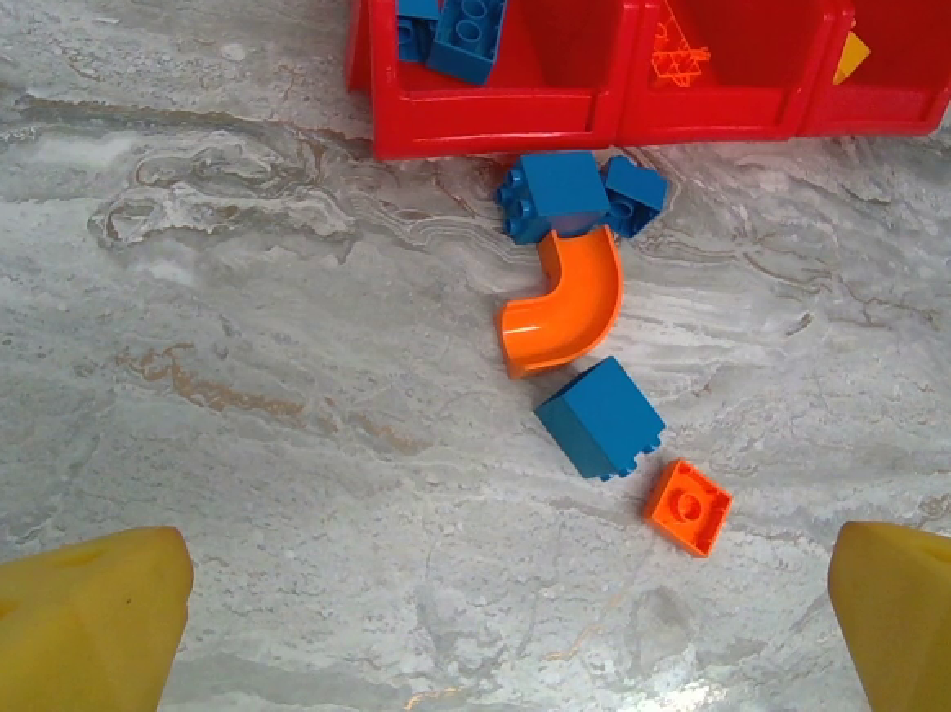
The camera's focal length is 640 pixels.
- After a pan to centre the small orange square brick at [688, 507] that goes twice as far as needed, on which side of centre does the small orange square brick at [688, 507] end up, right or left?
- Left.
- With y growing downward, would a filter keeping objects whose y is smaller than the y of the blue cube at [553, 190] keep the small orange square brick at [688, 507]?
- No.
